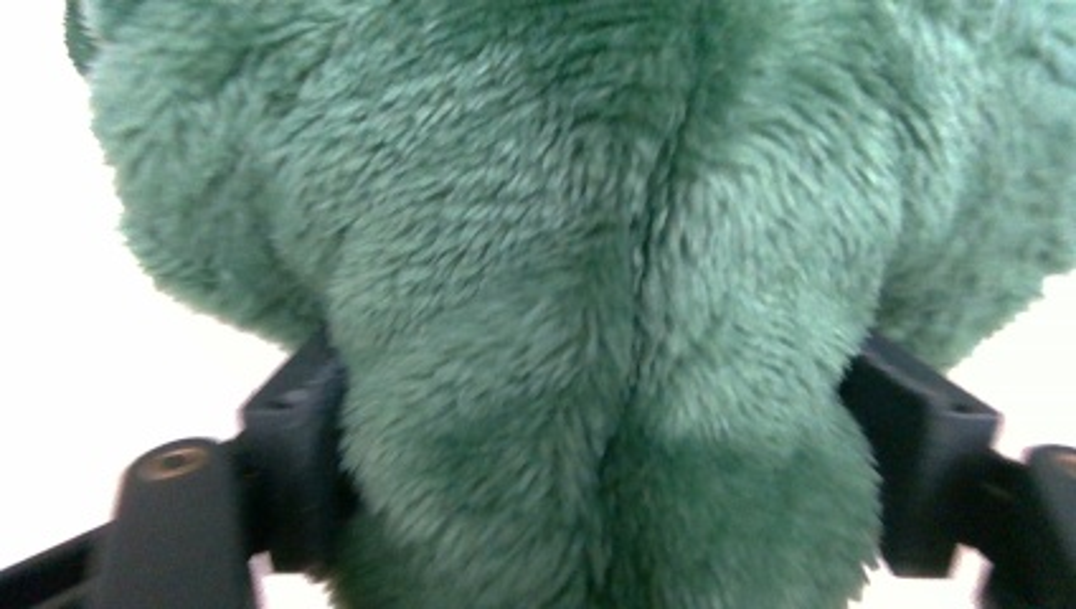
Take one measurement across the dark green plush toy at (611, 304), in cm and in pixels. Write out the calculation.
Physical span ≈ 13.1 cm
Opposite edges: (196, 304), (1021, 304)
Span in the image = 1021 − 196 = 825 px
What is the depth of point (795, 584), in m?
0.075
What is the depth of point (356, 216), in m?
0.072
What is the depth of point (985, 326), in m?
0.088
